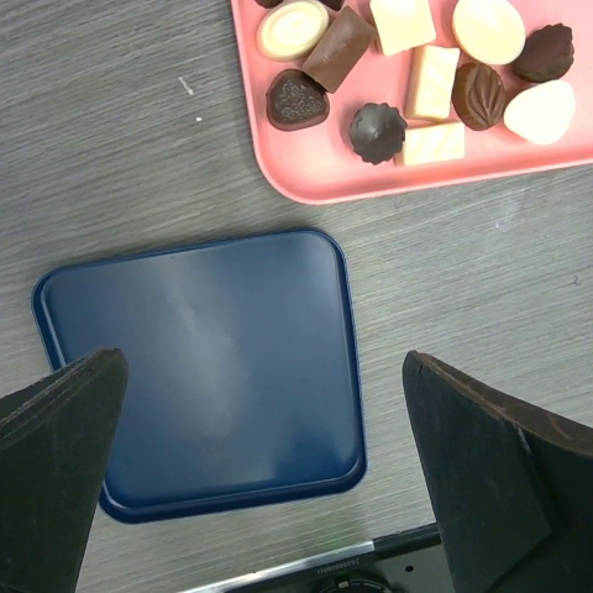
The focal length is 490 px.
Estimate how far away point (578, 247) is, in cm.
29.4
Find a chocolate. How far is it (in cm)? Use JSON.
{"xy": [546, 58], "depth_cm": 23.8}
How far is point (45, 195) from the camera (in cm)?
27.3
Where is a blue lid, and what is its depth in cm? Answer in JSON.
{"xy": [232, 332], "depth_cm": 30.3}
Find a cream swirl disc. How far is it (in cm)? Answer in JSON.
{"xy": [293, 27], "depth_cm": 23.6}
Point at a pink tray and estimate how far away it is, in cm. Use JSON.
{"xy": [313, 166], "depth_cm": 27.1}
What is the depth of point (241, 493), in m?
0.34
